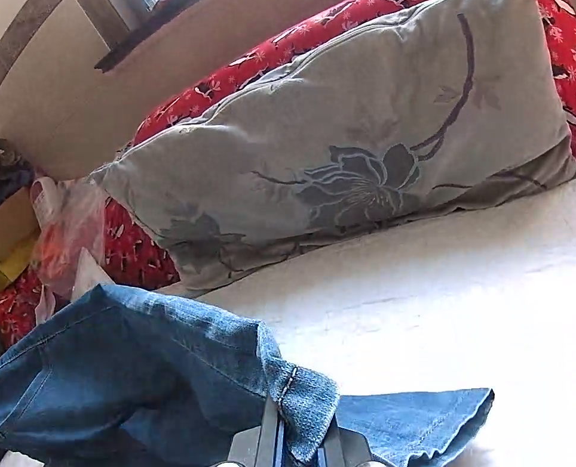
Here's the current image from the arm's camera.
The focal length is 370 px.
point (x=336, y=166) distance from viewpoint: 43.7 centimeters
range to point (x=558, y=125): 34.9 centimeters
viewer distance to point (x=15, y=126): 92.7 centimeters
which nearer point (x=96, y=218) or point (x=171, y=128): Point (x=171, y=128)
